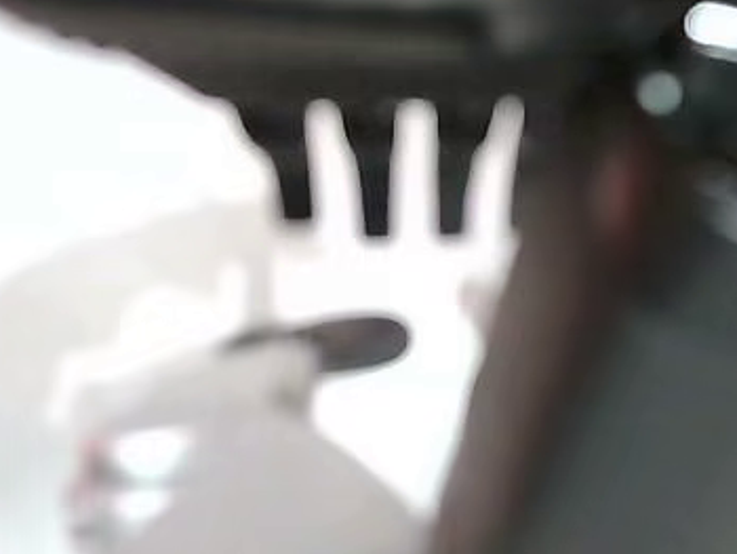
[INFO] range to point column 295, row 93: 70 mm
[INFO] point column 466, row 422 camera depth: 64 mm
[INFO] which farther point column 527, row 161 vs point column 118, row 413: point column 118, row 413
[INFO] farther from camera (point column 689, row 371 vs point column 512, row 110): point column 512, row 110
[INFO] range point column 636, row 104 to point column 295, row 93: 38 mm
[INFO] dist point column 527, row 161 to point column 466, row 422: 27 mm
[INFO] depth to point column 636, row 104: 45 mm
